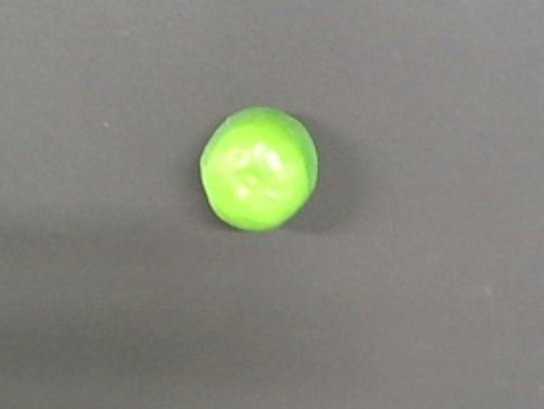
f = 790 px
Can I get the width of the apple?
7.7 centimeters
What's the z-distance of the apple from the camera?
47.4 centimeters
